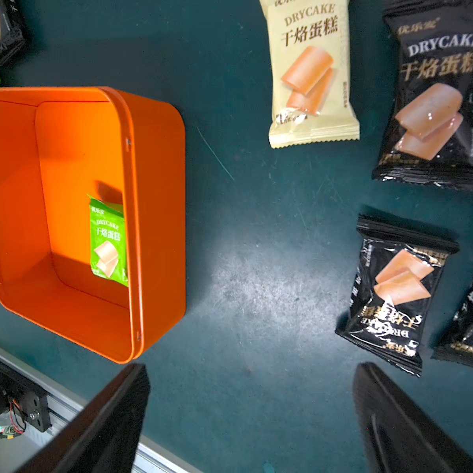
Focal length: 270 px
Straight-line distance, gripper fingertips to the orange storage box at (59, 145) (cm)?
29.0 cm
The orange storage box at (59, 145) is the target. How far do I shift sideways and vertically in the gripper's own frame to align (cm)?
19.1 cm to the left, 4.2 cm up
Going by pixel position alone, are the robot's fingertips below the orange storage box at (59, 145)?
yes
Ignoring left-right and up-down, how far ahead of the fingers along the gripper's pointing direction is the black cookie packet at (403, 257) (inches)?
2.7 in
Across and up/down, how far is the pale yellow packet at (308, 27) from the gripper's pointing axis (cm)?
3.2 cm to the right, 11.7 cm up
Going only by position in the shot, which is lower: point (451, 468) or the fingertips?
point (451, 468)
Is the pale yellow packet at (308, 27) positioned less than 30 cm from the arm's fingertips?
yes
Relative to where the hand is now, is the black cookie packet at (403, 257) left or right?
right
